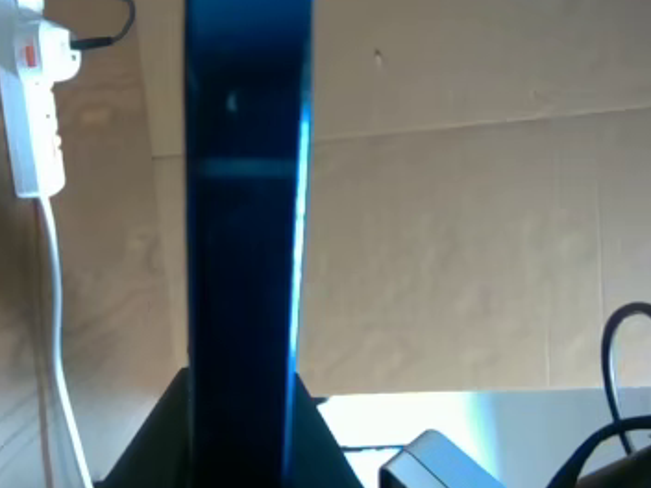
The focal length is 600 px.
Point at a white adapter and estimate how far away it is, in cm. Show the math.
Position in the image: (37, 60)
Edges: (0, 89), (73, 77)
Span in pixels = √((73 - 0)² + (89 - 77)²) = 74 px
True span ≈ 6.2 cm
Distance = focal length · true span / span in pixels = 600 · 6.2 / 74 = 50.3 cm
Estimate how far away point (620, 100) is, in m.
0.829
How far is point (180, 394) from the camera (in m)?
0.080
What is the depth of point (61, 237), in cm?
62.1
